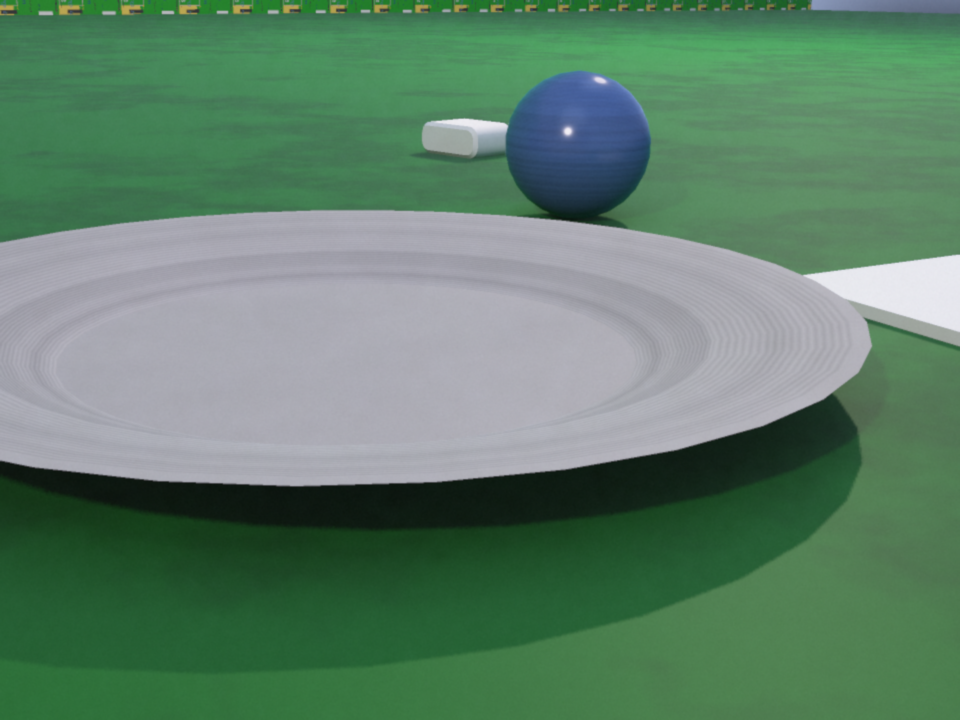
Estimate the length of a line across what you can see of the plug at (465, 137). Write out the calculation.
Real size ~ 1.8 cm
Edge pixels: (465, 119), (465, 157)
Size in the image = 157 - 119 = 38 px
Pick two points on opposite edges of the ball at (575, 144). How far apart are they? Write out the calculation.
Real size ~ 4.9 cm
Edge pixels: (505, 144), (650, 144)
Size in the image = 650 - 505 = 145 px
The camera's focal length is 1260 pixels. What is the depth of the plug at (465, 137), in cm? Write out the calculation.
Depth = focal length * real size / size in the image = 1260 * 1.8 / 38 = 59.7 cm
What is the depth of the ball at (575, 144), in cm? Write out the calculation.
Depth = focal length * real size / size in the image = 1260 * 4.9 / 145 = 42.6 cm
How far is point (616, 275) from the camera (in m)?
0.316
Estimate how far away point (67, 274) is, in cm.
30.5
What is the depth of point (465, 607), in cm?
16.8
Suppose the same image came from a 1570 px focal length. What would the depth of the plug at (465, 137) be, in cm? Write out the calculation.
Depth = focal length * real size / size in the image = 1570 * 1.8 / 38 = 74.4 cm
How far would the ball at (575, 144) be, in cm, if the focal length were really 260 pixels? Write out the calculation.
Depth = focal length * real size / size in the image = 260 * 4.9 / 145 = 8.8 cm
